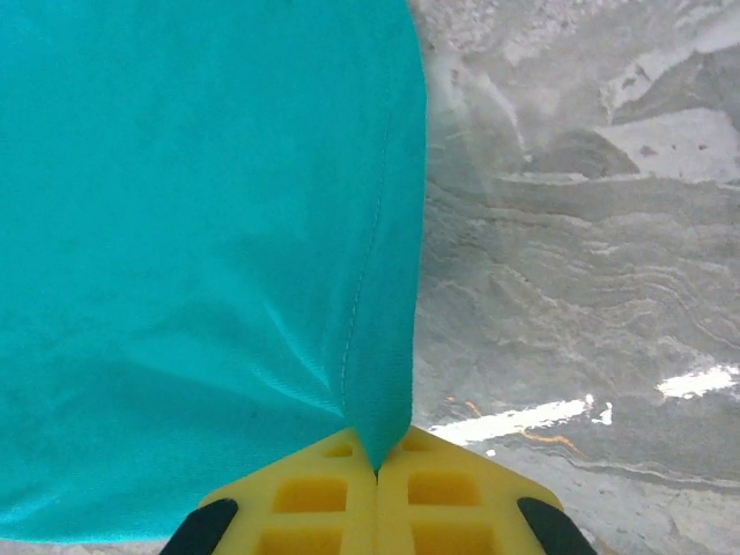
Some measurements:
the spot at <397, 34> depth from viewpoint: 0.14 m
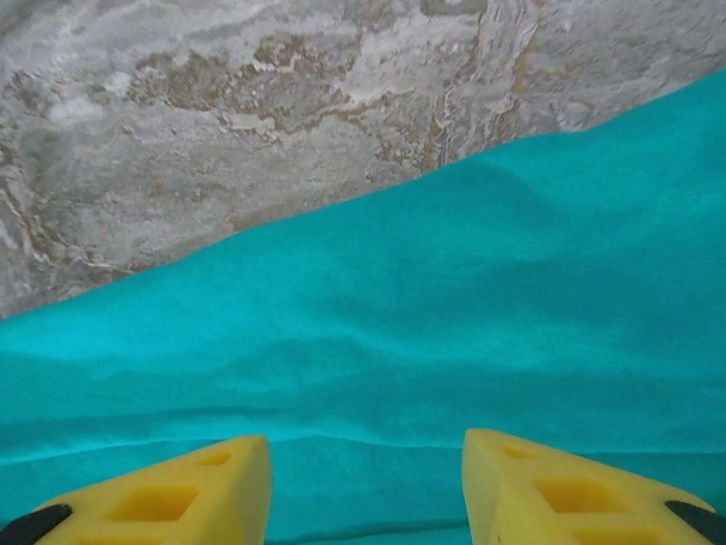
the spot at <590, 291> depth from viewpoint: 0.14 m
